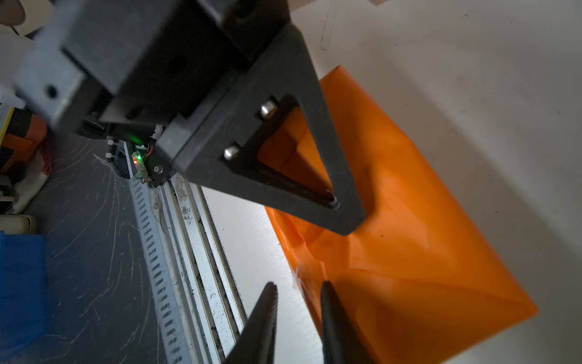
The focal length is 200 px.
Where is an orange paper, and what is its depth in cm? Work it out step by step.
Location: (429, 292)
Opposite edges: (302, 291), (444, 184)
Size in the image = sqrt((444 - 302)^2 + (291 - 184)^2) = 178 px
Real size ≈ 8.0 cm
Depth = focal length * real size / size in the image = 200 * 8.0 / 178 = 9.0 cm
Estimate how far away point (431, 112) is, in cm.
21.9
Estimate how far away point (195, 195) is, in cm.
31.1
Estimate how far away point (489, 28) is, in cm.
21.4
